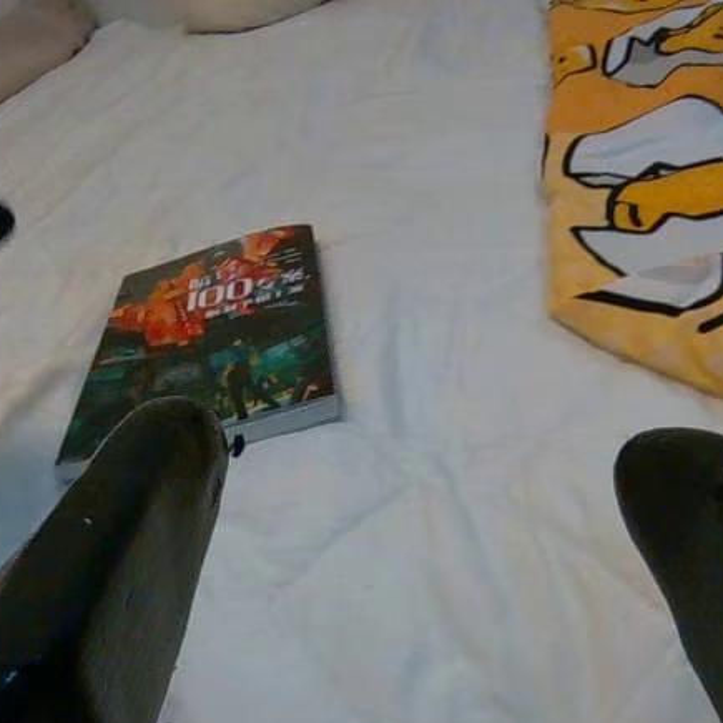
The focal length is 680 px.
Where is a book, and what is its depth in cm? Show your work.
Pixel: (220, 324)
Opposite edges: (90, 370), (326, 321)
Apparent size = sqrt((326 - 90)**2 + (370 - 321)**2) = 241 px
True size ~ 13.8 cm
Distance from the camera = focal length * true size / apparent size = 680 * 13.8 / 241 = 38.9 cm
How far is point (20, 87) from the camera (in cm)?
100.1
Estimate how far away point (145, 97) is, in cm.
81.9
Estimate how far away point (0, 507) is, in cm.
32.4
